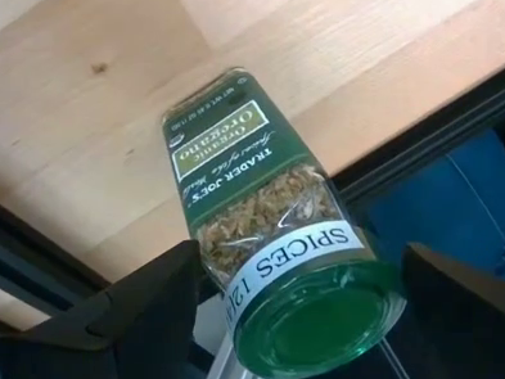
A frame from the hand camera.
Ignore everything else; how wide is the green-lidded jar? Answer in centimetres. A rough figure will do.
Roughly 4 centimeters.
